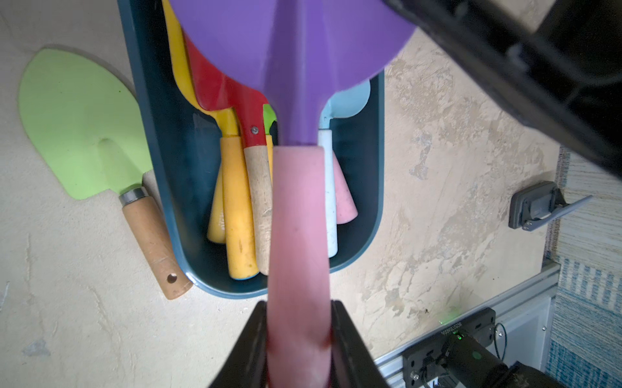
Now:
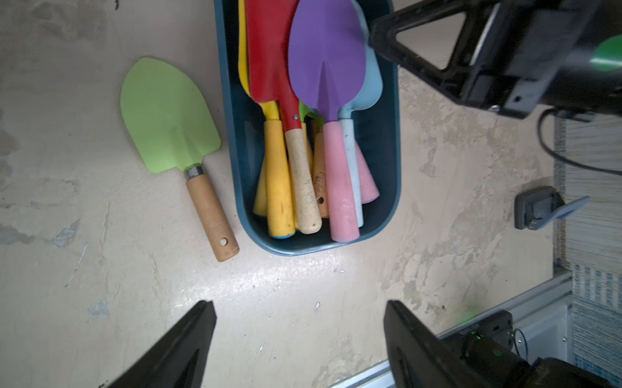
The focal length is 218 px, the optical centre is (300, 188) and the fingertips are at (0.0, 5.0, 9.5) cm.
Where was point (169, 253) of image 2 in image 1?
[114, 284]
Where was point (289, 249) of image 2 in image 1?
[253, 288]
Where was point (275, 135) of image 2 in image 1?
[232, 156]
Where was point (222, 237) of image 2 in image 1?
[169, 274]
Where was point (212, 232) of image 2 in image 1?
[157, 268]
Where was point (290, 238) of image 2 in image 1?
[251, 279]
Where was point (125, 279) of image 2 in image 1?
[64, 317]
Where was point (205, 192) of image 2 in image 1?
[145, 221]
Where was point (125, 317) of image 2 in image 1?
[70, 354]
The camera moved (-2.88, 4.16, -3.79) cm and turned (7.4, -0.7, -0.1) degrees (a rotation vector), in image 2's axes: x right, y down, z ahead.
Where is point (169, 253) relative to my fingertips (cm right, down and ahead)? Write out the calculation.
Same point in image 1: (114, 284)
Lens distortion: small
Without the rotation = (114, 284) rotated by (-7.4, 0.7, 0.1) degrees = (106, 318)
Parallax in y = 318 - 253 = 65 px
Pixels from centre = 318 - 188 = 130 px
Depth = (focal length * move down - pixels from centre * move ahead) / parallax = (218 * 4.16 - 130 * (-3.79)) / 65 = (906.88 - (-492.7)) / 65 = 1399.58 / 65 = 21.5 cm
Right of the camera ~ -12.9 cm
Down from the camera ~ 6.0 cm
Offset = (right, down, depth) - fingertips = (-12.9, 6.0, 21.5) - (0.0, 5.0, 9.5) = (-12.9, 1.0, 12.0) cm
Is that point where the fingertips would close? no
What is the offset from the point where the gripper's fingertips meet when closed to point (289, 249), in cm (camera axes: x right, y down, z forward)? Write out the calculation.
Same point in image 1: (253, 288)
Lens distortion: small
Without the rotation = (253, 288) rotated by (-7.4, 0.7, 0.1) degrees = (252, 324)
Parallax in y = 324 - 249 = 75 px
Pixels from centre = 324 - 188 = 136 px
Depth = (focal length * move down - pixels from centre * move ahead) / parallax = (218 * 4.16 - 136 * (-3.79)) / 75 = (906.88 - (-515.44)) / 75 = 1422.32 / 75 = 19.0 cm
Right of the camera ~ -1.0 cm
Down from the camera ~ 5.0 cm
Offset = (right, down, depth) - fingertips = (-1.0, 5.0, 19.0) - (0.0, 5.0, 9.5) = (-1.0, 0.0, 9.5) cm
Is that point where the fingertips would close? no
